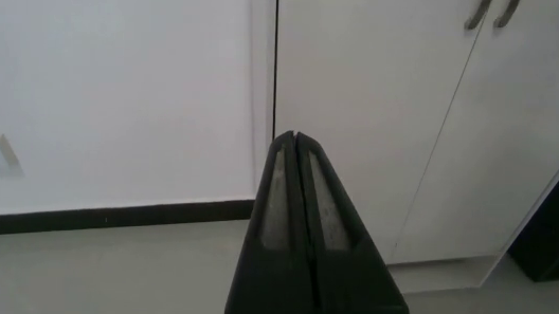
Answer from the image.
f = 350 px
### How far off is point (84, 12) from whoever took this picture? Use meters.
0.614 meters

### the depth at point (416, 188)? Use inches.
24.2 inches

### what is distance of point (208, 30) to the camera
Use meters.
0.664 meters

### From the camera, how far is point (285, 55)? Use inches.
16.4 inches

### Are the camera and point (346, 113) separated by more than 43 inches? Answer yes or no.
no

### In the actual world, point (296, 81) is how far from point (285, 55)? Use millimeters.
40 millimeters

